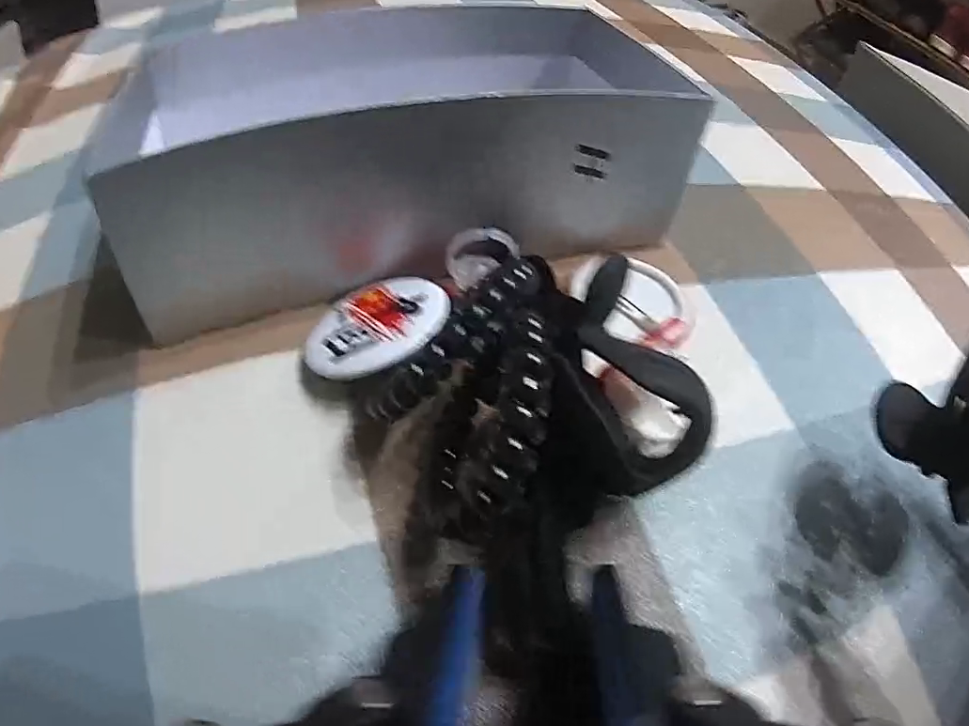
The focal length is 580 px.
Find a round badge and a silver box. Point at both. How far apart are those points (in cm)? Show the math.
Round badge: pixel (381, 324), depth ~ 14.9 cm
Silver box: pixel (266, 167), depth ~ 11.9 cm
Offset across the image ~ 4.3 cm
Depth offset = 14.9 - 11.9 = 3.0 cm
Straight-line distance = sqrt(offset across the image**2 + depth offset**2) = sqrt(4.3**2 + 3.0**2) = 5.2 cm
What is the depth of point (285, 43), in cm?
16.2
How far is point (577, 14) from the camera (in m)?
0.19
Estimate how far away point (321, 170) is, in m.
0.13
